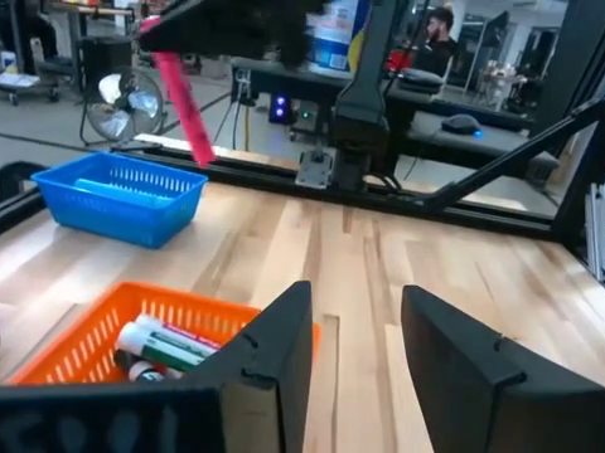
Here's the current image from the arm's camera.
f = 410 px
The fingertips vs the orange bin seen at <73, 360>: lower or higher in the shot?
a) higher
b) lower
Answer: a)
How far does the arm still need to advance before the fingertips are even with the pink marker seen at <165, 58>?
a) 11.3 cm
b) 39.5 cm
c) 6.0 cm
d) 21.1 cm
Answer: d)
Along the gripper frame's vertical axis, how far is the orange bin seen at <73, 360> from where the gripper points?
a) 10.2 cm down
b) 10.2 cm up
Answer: a)
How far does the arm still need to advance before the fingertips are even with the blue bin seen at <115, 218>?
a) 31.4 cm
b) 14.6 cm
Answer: a)
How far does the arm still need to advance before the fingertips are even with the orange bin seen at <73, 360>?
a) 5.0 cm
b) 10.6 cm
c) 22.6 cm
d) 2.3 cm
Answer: b)
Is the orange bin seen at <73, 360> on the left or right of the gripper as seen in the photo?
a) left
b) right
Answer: a)
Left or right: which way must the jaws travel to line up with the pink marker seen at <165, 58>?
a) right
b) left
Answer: b)
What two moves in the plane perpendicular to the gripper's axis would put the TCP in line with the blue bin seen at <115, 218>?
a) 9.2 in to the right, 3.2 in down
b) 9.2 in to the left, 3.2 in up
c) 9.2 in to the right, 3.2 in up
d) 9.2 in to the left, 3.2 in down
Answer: d)
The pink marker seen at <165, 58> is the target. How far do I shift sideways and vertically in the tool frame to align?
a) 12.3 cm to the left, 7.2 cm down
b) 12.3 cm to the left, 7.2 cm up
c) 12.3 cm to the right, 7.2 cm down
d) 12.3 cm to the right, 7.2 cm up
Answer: b)
